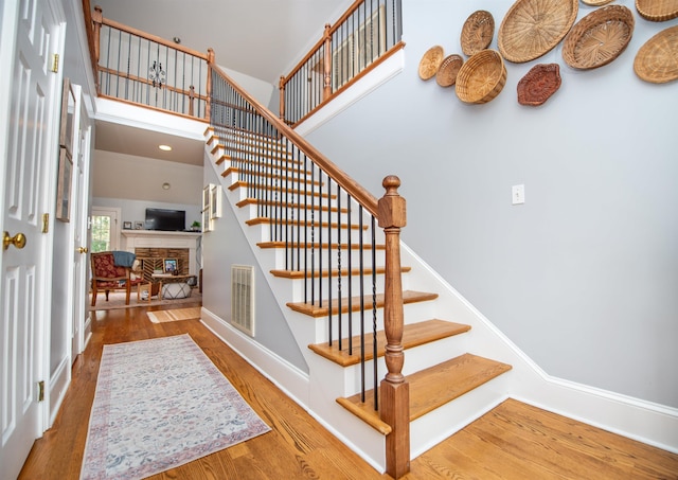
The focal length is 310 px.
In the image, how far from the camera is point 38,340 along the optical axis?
143 cm

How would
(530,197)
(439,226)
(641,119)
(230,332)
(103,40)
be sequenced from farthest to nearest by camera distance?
(103,40), (230,332), (439,226), (530,197), (641,119)

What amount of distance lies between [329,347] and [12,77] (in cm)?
158

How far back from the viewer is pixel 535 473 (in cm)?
118

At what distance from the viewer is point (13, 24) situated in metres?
1.01

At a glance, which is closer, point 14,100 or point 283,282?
point 14,100

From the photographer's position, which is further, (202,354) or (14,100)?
(202,354)

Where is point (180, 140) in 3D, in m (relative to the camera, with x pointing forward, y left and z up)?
(4.28, 2.19, 1.38)

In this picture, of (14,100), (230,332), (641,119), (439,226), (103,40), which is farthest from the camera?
(103,40)

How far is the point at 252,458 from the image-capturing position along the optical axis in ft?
4.25

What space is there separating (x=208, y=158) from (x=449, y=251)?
10.3 feet

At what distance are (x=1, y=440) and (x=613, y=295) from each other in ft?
8.17

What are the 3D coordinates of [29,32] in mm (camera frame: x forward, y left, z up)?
(1225, 1224, 820)

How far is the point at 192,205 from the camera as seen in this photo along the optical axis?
815 centimetres

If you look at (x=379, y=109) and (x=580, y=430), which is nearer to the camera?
(x=580, y=430)

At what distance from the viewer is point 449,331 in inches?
74.1

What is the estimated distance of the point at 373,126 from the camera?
2.96 m

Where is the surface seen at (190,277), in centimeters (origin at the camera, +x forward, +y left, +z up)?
(617, 296, -74)

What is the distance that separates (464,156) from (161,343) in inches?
120

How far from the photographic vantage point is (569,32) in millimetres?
1630

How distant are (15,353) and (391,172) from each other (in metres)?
2.53

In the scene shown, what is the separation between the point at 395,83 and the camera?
8.95 feet

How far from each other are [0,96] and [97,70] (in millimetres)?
3426
